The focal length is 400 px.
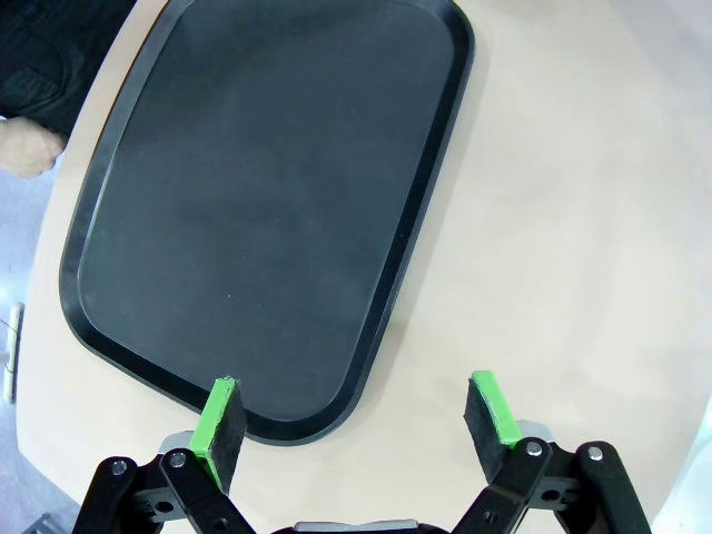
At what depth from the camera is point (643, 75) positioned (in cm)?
23.1

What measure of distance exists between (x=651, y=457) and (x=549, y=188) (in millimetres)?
220

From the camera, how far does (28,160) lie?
1.206ft

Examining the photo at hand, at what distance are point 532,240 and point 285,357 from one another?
178mm

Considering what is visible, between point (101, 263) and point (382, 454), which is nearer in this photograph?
point (382, 454)

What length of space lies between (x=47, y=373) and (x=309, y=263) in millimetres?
282

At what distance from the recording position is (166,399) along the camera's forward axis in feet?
0.899

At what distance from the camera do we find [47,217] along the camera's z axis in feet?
0.981

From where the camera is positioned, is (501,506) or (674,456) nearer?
(501,506)

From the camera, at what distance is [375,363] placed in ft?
0.833

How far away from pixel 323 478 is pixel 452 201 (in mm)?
207

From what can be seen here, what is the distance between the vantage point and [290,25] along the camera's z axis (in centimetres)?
26.7

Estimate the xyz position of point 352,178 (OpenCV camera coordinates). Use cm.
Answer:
(-0.2, -6.2, 25.7)

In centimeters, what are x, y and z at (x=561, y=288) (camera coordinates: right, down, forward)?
(13.5, 0.9, 23.9)

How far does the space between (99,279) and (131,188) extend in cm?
7.9

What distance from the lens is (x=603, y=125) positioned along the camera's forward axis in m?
0.237

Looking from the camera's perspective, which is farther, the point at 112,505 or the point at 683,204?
the point at 683,204

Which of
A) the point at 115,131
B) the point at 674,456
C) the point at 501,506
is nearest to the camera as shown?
the point at 501,506

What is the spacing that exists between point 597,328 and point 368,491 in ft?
0.629

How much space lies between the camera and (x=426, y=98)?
252 mm

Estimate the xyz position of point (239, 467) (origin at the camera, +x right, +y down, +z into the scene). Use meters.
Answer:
(-0.084, 0.142, 0.264)

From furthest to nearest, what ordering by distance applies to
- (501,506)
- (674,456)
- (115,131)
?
(115,131)
(674,456)
(501,506)

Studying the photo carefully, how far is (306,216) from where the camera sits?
26.0 cm
